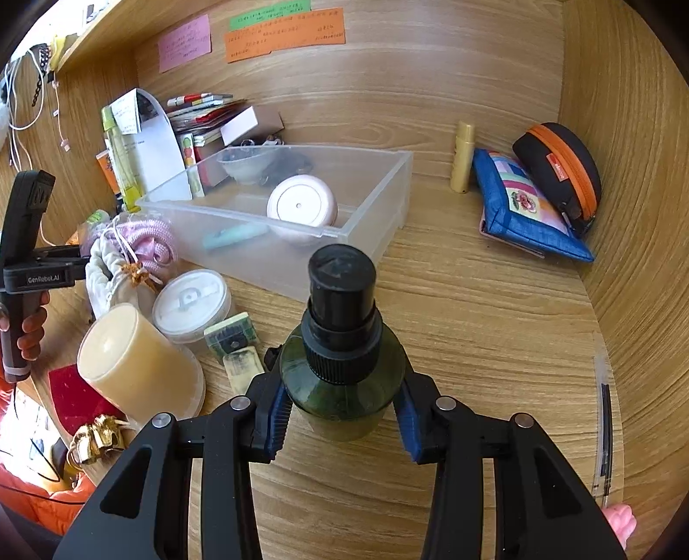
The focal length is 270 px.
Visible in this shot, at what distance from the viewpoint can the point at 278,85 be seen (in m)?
0.338

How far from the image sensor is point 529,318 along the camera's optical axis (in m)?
0.183

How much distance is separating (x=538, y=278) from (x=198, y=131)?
0.484 m

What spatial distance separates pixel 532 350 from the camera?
162mm

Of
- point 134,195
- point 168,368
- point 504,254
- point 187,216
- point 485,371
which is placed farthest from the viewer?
point 134,195

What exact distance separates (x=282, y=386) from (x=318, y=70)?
417 millimetres

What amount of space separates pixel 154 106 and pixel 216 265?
0.287 metres

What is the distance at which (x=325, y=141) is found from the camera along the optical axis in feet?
1.282

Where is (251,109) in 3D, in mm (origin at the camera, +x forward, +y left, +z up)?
(314, 131, 244)

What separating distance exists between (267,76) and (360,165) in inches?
10.15

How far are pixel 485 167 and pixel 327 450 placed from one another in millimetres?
323

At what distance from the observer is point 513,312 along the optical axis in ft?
0.623

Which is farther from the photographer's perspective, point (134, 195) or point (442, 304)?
point (134, 195)

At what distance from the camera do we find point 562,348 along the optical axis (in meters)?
0.159

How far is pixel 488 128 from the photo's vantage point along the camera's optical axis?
303 millimetres

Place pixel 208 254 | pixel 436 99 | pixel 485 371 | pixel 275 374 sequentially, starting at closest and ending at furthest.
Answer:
pixel 275 374 → pixel 485 371 → pixel 208 254 → pixel 436 99

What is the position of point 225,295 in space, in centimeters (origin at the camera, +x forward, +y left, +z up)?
(17.8, 8.4, -1.1)

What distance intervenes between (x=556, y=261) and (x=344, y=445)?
11.27 inches

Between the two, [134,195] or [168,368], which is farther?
[134,195]

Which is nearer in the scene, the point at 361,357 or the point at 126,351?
the point at 361,357

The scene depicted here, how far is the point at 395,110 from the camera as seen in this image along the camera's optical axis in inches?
13.00

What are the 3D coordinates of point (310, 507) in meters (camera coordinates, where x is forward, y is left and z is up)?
(0.101, 0.017, -0.117)

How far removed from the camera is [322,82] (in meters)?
0.324
